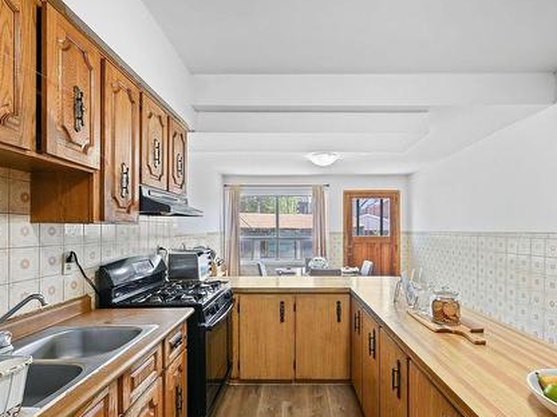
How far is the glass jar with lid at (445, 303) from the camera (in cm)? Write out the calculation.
Edges: (445, 287), (445, 324)
Physical span ≈ 18.6 cm
Span in pixels = 324 - 287 = 37 px
Focal length ≈ 360 px
Distance = focal length · physical span / span in pixels = 360 · 18.6 / 37 = 181.0 cm
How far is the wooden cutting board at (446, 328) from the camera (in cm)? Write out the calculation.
Edges: (413, 319), (484, 338)
Physical span ≈ 34.0 cm
Span in pixels = √((484 - 413)² + (338 - 319)²) = 73 px
Distance = focal length · physical span / span in pixels = 360 · 34.0 / 73 = 167.7 cm
